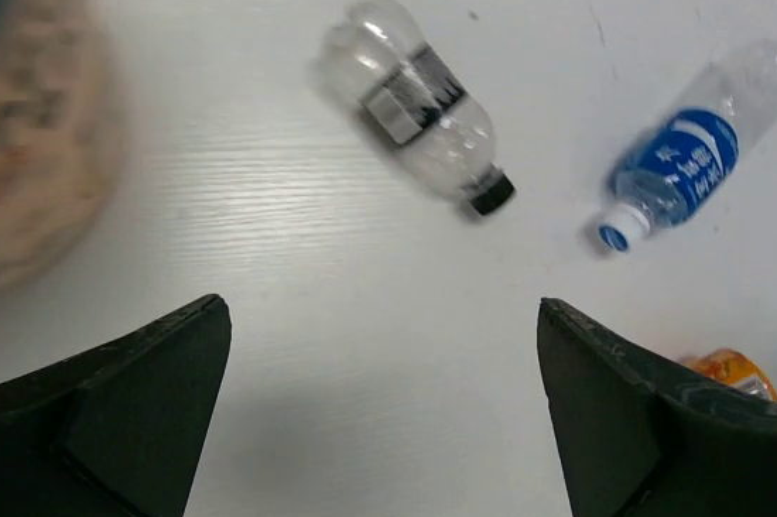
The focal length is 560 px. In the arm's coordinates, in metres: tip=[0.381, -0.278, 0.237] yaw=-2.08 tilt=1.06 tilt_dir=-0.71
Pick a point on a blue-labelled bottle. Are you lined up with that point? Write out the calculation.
Blue-labelled bottle: pixel (739, 96)
Where the gripper would land if it went straight down: (280, 318)
Error right in the image ~ 0.325 m
Error up in the image ~ 0.167 m
Image right, in the arm's axes = (cos(yaw), sin(yaw)) = (cos(-2.08), sin(-2.08)) = (-0.487, -0.873)
Image up, in the arm's axes = (-sin(yaw), cos(yaw)) = (0.873, -0.487)
Move = error right * image right + error up * image up = 0.325 * (-0.487, -0.873) + 0.167 * (0.873, -0.487) = (-0.012, -0.365) m
New position = tip + move = (0.381, -0.278) + (-0.012, -0.365) = (0.369, -0.643) m
Distance to move = sqrt((-0.012)**2 + (-0.365)**2) = 0.365 m
Lined up (within 0.02 m)? 0.365 >= 0.02, so no
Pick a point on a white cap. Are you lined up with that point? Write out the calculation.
White cap: pixel (626, 226)
Where the gripper would land if it went straight down: (280, 318)
Error right in the image ~ 0.228 m
Error up in the image ~ 0.064 m
Image right, in the arm's axes = (cos(yaw), sin(yaw)) = (cos(-2.08), sin(-2.08)) = (-0.487, -0.873)
Image up, in the arm's axes = (-sin(yaw), cos(yaw)) = (0.873, -0.487)
Move = error right * image right + error up * image up = 0.228 * (-0.487, -0.873) + 0.064 * (0.873, -0.487) = (-0.055, -0.230) m
New position = tip + move = (0.381, -0.278) + (-0.055, -0.230) = (0.326, -0.508) m
Distance to move = sqrt((-0.055)**2 + (-0.230)**2) = 0.236 m
Lined up (within 0.02 m)? 0.236 >= 0.02, so no
